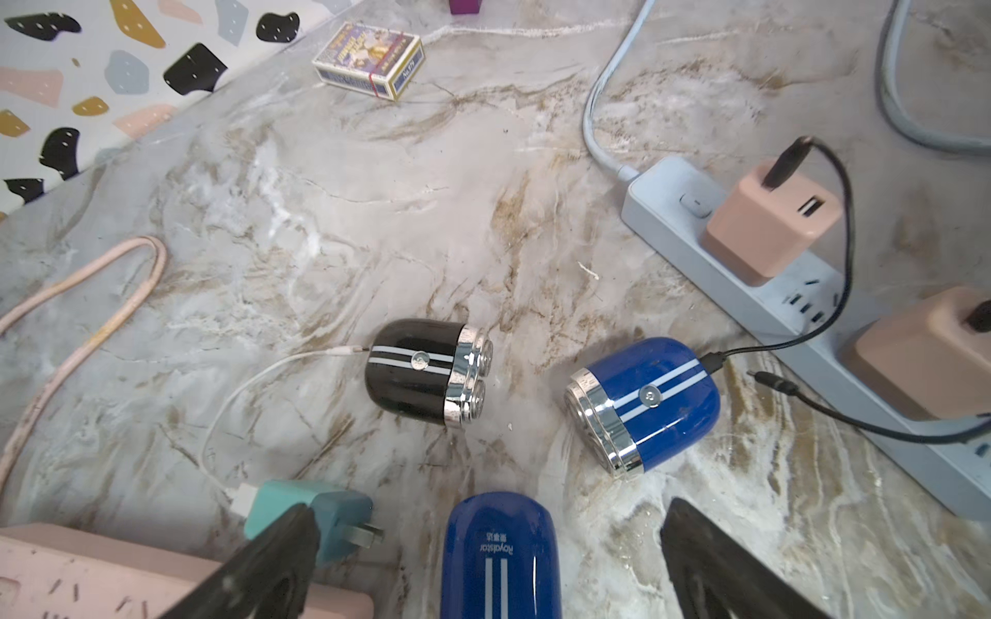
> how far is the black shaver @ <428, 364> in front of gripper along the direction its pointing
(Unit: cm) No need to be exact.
9 centimetres
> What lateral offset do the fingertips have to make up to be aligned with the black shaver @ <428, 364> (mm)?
33 millimetres left
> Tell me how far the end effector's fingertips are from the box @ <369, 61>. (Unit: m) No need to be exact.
0.36 metres
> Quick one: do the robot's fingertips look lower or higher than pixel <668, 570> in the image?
higher
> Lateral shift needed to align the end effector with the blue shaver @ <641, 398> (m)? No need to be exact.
0.07 metres right
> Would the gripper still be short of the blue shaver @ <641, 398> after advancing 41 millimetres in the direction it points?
yep
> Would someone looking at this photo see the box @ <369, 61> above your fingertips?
yep
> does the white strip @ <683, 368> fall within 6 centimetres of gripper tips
nope
